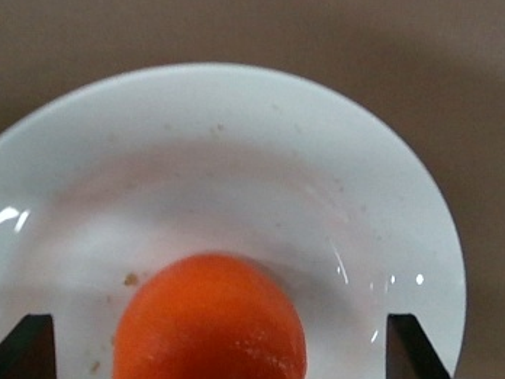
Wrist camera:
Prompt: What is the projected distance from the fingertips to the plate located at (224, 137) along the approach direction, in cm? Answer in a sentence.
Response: Along where the gripper points, the separation between its tips and the plate located at (224, 137) is 5.3 centimeters.

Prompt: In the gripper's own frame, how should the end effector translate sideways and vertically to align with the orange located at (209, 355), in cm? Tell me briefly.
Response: Shift 0.6 centimeters to the left and 2.0 centimeters down.

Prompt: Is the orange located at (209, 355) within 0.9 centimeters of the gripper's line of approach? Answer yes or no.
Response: No.

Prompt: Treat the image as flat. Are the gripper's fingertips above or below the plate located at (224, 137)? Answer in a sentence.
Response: In the image, the gripper's fingertips are below the plate located at (224, 137).

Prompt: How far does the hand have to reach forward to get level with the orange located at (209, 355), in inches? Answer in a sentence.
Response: Along the tool axis, the orange located at (209, 355) sits beyond the tool tip by 0.8 inches.

